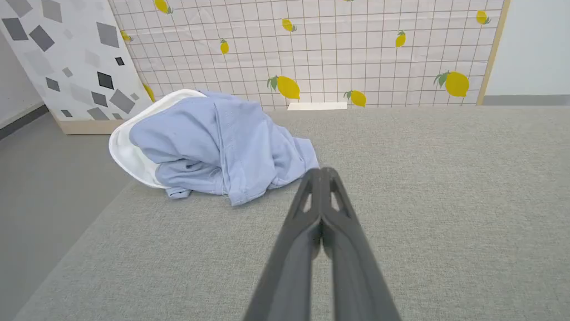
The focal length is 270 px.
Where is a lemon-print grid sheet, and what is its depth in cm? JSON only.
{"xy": [369, 37], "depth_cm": 86.3}
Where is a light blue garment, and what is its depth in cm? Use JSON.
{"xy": [225, 154], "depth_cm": 32.4}
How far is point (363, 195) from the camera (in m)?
0.30
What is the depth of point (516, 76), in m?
1.05
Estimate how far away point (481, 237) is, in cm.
24.6
